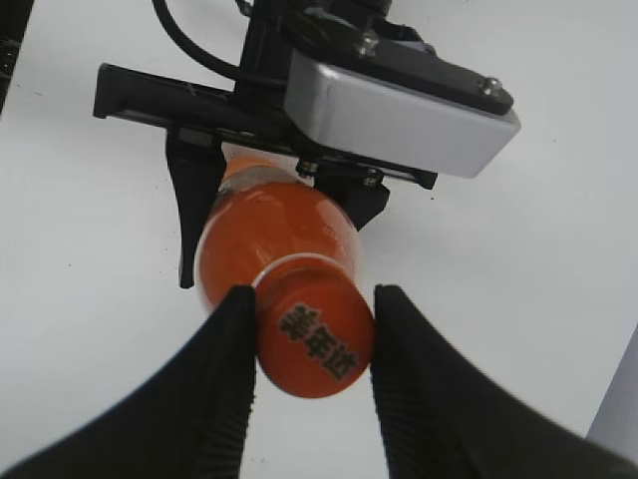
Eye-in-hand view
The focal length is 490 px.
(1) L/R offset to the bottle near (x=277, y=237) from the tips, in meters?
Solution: 0.011 m left
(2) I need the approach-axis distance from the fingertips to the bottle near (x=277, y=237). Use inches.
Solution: 1.1 in
